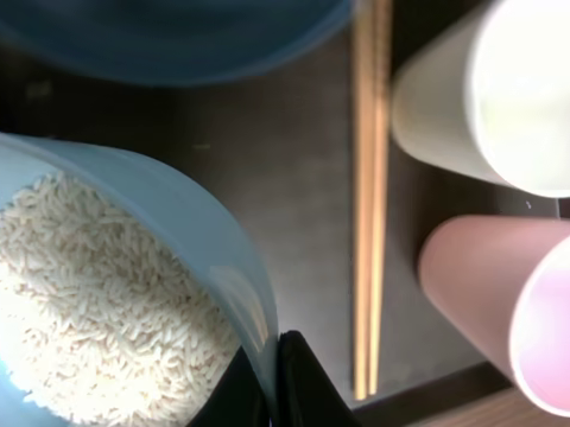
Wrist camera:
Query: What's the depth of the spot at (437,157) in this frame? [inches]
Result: 7.1
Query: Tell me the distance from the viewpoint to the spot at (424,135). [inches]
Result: 6.9
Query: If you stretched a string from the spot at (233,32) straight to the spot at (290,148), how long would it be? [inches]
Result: 2.4
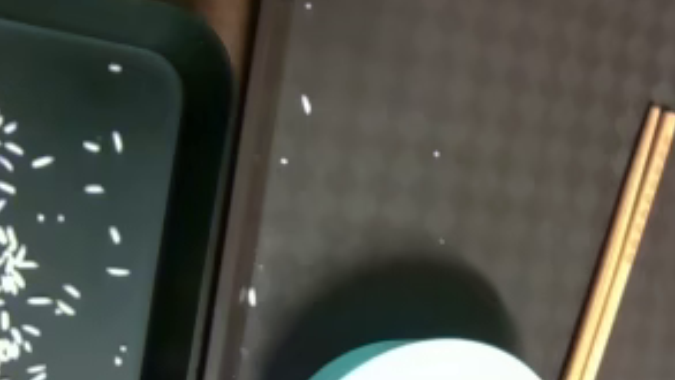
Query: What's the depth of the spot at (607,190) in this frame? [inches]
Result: 13.0
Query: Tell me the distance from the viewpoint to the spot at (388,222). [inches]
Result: 11.6
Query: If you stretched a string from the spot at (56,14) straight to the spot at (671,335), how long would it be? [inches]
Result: 11.7
